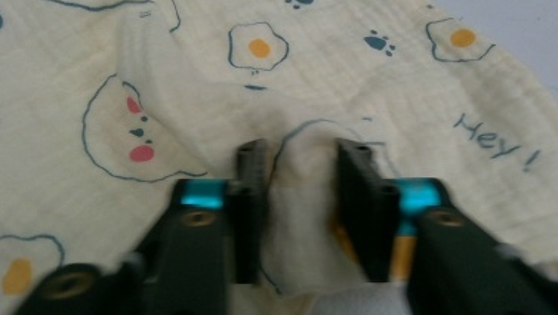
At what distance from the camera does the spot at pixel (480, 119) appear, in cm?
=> 11.2 cm
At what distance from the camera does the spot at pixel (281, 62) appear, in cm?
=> 13.1 cm
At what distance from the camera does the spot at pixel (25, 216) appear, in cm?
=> 8.8 cm
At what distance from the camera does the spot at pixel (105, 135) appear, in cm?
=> 10.4 cm
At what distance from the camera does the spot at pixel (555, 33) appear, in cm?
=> 16.2 cm
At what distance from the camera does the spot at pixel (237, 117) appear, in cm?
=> 10.7 cm
